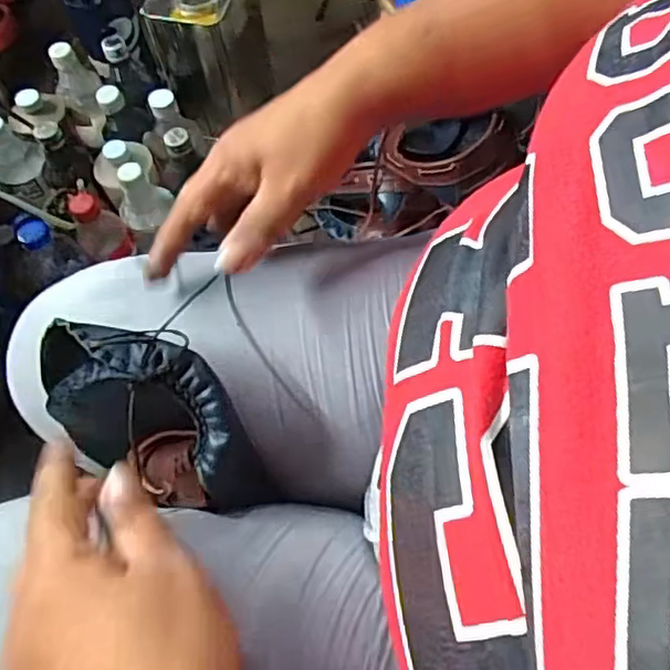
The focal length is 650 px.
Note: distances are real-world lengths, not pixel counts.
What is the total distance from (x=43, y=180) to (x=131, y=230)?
145mm

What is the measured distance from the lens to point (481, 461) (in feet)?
0.697

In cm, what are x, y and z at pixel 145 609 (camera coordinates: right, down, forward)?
(-6.2, 8.8, 23.2)

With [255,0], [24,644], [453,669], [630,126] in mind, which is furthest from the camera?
[255,0]

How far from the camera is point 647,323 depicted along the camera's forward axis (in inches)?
6.02

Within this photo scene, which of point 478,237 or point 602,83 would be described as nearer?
point 602,83

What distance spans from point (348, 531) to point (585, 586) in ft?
0.711

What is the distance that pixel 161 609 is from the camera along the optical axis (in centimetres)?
23.4

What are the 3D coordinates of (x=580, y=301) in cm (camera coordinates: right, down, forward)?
(6.3, -0.9, 16.5)

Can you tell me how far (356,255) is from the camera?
0.384 meters

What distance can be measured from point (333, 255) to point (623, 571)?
266mm

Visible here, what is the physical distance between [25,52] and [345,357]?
3.530ft

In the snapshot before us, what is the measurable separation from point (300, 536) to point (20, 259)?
59.4cm

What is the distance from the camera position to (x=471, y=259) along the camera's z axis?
252mm

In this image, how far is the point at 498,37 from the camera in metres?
0.316

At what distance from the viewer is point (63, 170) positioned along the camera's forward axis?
0.803 m

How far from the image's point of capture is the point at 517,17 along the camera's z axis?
1.018ft

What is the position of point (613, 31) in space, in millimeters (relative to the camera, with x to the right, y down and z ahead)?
(90, -98, 197)

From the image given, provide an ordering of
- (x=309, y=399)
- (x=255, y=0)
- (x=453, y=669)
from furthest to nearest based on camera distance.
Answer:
(x=255, y=0) > (x=309, y=399) > (x=453, y=669)

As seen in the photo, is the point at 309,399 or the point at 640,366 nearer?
the point at 640,366

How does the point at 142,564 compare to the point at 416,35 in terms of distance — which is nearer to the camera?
the point at 142,564

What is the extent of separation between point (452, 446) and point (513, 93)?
0.214 meters

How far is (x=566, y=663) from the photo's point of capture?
0.493ft
